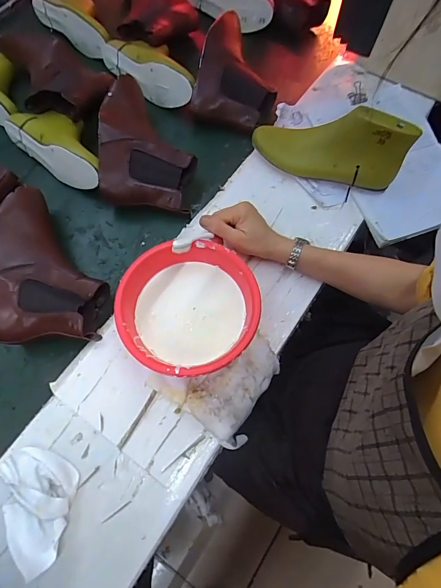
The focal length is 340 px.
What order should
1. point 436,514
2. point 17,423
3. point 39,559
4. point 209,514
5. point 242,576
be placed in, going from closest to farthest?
point 436,514 → point 39,559 → point 17,423 → point 209,514 → point 242,576

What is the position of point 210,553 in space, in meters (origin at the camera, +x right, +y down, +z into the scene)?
(-0.030, 0.804, 1.056)

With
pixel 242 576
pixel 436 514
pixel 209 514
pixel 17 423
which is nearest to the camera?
pixel 436 514

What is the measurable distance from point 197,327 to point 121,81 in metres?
0.503

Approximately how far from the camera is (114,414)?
1.567 ft

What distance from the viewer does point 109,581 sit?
41.0cm

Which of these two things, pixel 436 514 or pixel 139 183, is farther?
pixel 139 183

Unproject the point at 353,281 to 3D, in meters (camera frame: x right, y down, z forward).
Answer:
(0.198, -0.018, 0.509)

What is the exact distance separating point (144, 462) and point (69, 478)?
0.094m

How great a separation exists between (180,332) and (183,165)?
1.031ft

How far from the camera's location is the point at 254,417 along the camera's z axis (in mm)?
520

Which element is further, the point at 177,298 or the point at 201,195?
the point at 201,195

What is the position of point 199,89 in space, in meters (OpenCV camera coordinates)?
(-0.042, -0.403, 0.673)

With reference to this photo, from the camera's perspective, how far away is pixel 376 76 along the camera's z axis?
697 mm

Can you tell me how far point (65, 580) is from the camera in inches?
16.12

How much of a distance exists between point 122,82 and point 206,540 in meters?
1.257

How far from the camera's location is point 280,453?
500 mm

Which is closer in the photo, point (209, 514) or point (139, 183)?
point (139, 183)

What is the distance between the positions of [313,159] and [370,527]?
519 millimetres

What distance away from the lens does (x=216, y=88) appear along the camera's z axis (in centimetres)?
67.5

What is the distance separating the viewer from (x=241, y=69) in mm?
690

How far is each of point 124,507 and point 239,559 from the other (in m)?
0.844

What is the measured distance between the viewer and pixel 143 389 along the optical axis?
1.608ft
